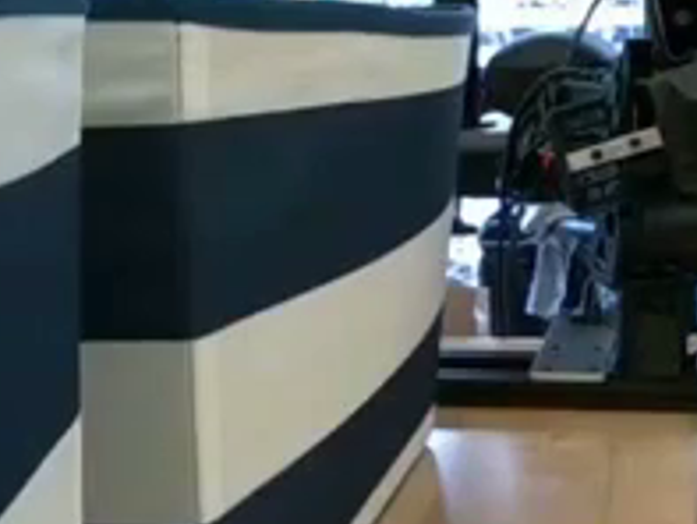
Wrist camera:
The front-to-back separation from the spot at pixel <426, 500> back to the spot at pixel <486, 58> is 61 cm.
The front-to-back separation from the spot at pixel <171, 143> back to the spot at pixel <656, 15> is 27 cm.
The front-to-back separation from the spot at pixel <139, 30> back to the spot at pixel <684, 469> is 31 cm.
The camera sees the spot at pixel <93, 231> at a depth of 35 cm.
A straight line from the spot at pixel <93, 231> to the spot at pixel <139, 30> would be 6 cm long.
